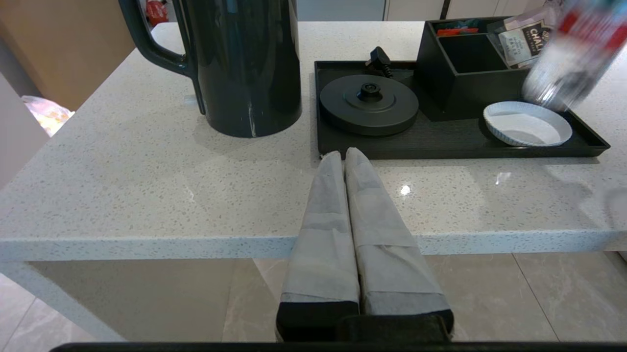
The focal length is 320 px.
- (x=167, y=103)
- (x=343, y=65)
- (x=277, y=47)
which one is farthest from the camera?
(x=343, y=65)

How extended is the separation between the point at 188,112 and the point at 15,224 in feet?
0.79

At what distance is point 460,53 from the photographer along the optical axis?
0.50 m

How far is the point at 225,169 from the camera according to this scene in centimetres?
39.1

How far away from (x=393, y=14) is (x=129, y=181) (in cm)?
210.7

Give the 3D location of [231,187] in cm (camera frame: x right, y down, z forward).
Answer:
(-9.6, 0.4, 37.1)

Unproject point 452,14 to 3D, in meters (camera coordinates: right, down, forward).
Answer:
(0.878, -1.082, 2.028)

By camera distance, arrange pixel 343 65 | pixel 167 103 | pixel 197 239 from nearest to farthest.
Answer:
pixel 197 239, pixel 167 103, pixel 343 65

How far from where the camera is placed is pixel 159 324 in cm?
63.7

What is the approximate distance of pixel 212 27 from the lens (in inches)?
13.38

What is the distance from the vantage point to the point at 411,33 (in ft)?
2.36

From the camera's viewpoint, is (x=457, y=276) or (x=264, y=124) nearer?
(x=264, y=124)

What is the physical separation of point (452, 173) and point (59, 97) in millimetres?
2414

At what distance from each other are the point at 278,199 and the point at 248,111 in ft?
0.42

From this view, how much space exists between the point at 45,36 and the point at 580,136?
2.52 m

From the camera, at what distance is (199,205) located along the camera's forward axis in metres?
0.35

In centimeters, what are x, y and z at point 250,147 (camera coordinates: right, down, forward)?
(-8.4, -4.8, 42.0)

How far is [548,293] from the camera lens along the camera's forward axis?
121.4cm

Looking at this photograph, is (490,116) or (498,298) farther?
(498,298)

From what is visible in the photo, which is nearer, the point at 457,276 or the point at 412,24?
the point at 412,24

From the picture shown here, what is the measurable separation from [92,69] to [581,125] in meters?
2.78

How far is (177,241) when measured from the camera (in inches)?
12.62

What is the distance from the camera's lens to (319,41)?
2.205ft
